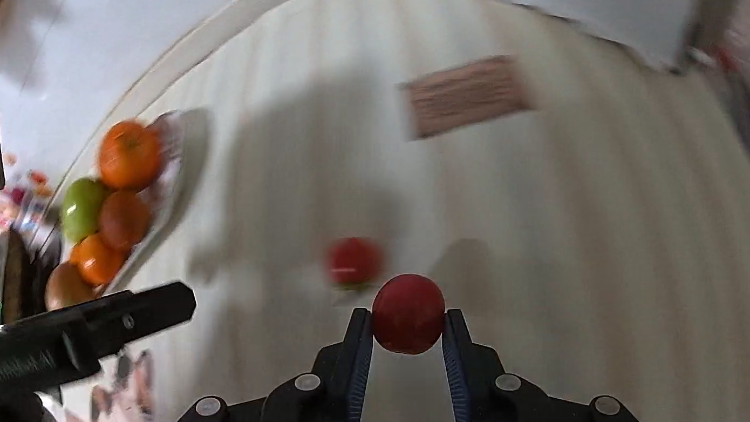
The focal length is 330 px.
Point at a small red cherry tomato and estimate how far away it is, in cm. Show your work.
Location: (409, 304)
Edge pixels: (404, 353), (411, 274)
Span in the image = √((411 − 404)² + (353 − 274)²) = 79 px
Real span ≈ 2.9 cm
Distance from the camera = focal length × real span ÷ span in the image = 330 × 2.9 ÷ 79 = 12.1 cm
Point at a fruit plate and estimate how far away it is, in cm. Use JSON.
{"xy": [164, 204], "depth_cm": 22.0}
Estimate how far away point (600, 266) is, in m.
0.135
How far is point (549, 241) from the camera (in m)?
0.146
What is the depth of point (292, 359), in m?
0.172
